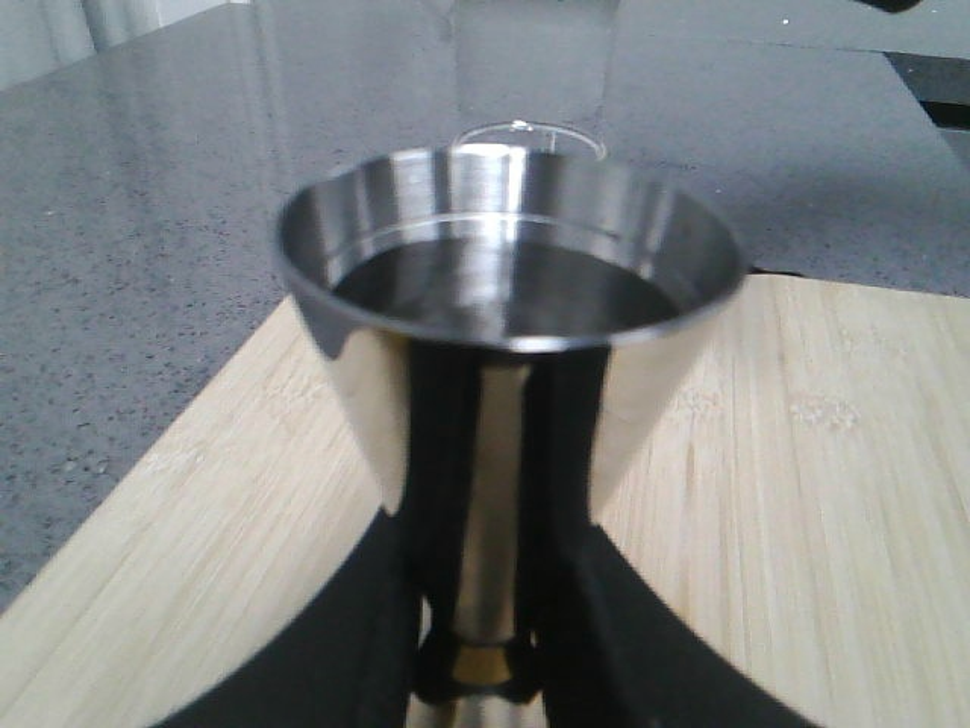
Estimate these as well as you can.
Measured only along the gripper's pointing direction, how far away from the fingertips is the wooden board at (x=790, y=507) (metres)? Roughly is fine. 0.07 metres
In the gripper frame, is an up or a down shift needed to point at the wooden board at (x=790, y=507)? down
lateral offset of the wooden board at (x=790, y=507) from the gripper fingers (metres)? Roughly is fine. 0.08 metres to the right
